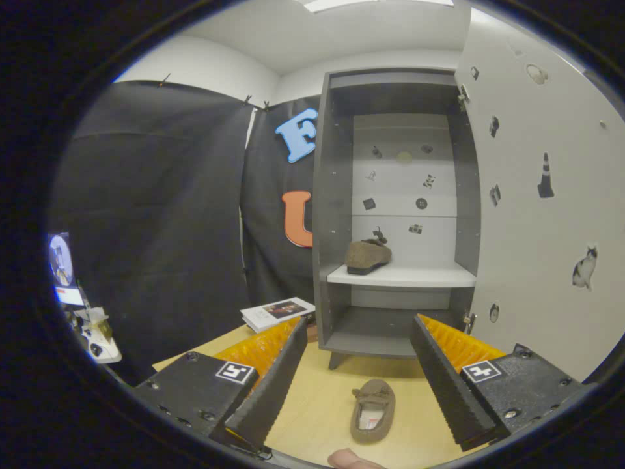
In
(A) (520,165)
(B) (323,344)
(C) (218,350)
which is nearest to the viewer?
(A) (520,165)

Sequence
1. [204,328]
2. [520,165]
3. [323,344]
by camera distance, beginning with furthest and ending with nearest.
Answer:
[204,328] → [323,344] → [520,165]

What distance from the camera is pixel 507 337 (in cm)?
15.9

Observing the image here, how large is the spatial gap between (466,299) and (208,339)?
1.207 m

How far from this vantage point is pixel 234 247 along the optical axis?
3.554 feet

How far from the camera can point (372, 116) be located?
64.3 centimetres

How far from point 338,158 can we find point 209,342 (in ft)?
2.705

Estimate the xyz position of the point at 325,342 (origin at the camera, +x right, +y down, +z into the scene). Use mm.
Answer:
(20, 308, 461)

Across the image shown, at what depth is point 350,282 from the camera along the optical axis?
17.63 inches

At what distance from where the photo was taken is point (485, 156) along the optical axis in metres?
0.267

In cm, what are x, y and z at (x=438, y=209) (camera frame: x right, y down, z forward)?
(38.9, -9.3, 56.7)

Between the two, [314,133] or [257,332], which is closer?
[257,332]

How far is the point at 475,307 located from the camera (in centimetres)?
30.8

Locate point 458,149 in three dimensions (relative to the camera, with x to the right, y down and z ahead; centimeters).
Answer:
(41.6, -30.0, 46.0)

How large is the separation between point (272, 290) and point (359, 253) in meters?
0.758

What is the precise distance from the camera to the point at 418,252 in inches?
23.60

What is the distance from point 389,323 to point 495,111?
649 millimetres

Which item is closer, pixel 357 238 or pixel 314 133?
pixel 357 238

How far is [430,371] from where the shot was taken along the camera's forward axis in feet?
0.271

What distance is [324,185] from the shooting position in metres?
0.468

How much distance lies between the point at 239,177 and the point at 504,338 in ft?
4.156

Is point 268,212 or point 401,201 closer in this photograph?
point 401,201

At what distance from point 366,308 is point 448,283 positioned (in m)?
0.354
